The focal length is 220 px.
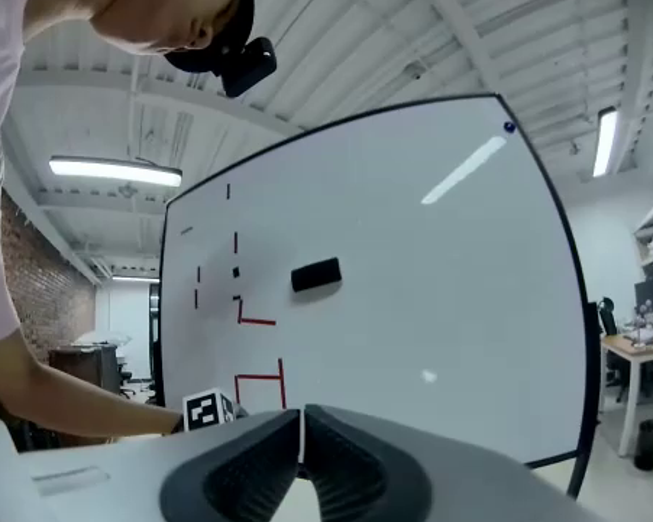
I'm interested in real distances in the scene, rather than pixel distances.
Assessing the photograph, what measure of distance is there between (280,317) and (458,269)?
1.306ft

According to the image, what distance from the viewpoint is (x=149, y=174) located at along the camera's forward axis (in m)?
1.513

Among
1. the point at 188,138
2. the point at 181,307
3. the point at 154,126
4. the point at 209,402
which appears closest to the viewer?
the point at 209,402

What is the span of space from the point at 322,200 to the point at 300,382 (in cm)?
43.7

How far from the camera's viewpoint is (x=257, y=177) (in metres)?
0.645

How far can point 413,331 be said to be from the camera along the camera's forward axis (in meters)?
0.399

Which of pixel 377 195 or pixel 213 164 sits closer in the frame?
pixel 377 195

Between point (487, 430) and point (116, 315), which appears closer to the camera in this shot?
point (487, 430)

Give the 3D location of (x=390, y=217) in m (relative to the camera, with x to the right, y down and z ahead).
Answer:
(0.138, -0.096, 0.478)

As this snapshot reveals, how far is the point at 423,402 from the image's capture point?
1.160 feet

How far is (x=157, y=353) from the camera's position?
60.2 centimetres

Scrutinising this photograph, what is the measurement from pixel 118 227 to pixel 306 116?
10.828 ft

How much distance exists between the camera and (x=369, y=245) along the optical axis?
18.71 inches

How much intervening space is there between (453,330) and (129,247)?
15.786 ft

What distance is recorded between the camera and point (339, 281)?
1.550ft

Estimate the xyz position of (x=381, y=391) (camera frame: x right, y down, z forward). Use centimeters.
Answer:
(11.6, 25.4, 38.3)

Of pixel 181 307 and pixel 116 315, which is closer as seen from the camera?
pixel 181 307

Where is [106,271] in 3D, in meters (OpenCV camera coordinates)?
(-4.146, 0.008, 2.991)

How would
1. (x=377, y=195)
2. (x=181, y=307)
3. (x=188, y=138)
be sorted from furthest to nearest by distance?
(x=188, y=138)
(x=181, y=307)
(x=377, y=195)

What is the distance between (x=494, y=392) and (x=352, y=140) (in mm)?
659

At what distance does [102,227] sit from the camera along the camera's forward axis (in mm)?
2507

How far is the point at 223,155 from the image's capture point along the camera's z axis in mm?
2125

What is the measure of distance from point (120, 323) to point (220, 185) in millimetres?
4410
